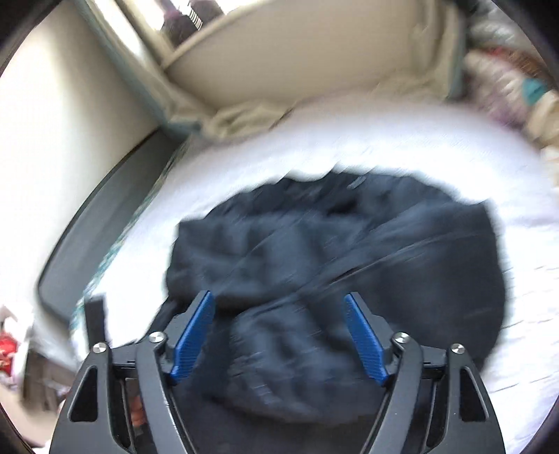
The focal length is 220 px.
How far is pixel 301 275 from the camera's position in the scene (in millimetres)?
244

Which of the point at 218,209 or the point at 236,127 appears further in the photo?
the point at 236,127

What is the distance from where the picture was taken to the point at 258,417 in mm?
167

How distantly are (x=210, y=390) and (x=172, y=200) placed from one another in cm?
66.3

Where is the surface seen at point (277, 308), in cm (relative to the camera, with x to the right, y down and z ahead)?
(0.1, 7.5, 23.0)

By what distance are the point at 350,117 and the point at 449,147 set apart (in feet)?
1.040

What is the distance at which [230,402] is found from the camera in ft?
0.612

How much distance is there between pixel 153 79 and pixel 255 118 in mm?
531

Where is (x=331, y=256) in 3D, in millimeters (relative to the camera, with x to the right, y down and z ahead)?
(62, 19, 236)

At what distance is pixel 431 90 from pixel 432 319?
28.58 inches

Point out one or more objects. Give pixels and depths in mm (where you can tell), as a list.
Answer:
- windowsill (196, 31)
- jacket (349, 251): 207 mm

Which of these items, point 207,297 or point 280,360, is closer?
point 207,297

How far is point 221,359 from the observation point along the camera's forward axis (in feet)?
0.751

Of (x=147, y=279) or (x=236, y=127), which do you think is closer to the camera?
(x=147, y=279)

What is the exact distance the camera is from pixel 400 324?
0.485 feet

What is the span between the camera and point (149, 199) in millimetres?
882

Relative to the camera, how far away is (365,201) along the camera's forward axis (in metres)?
0.289

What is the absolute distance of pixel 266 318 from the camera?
0.223 metres
